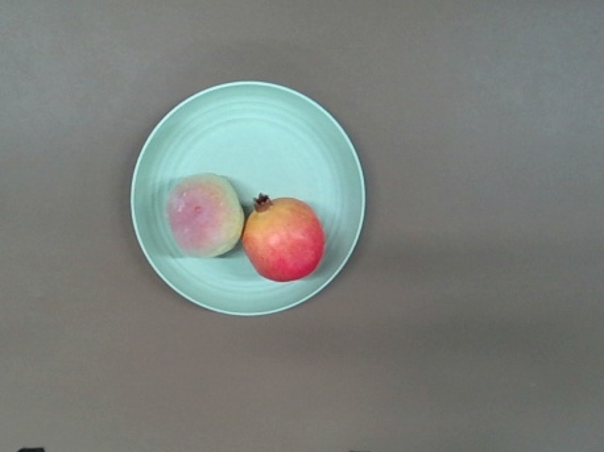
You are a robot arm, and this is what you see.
Suppose the round red-yellow fruit at <282, 239> exactly fills one box and the green plate at <253, 133> exactly fills another. Which box holds the green plate at <253, 133>, the smaller box or the bigger box?
The bigger box.
If the left arm grips the green plate at <253, 133> across its width and the right arm grips the round red-yellow fruit at <282, 239> the same way, which arm's gripper is open wider, left arm or right arm?
Left arm.
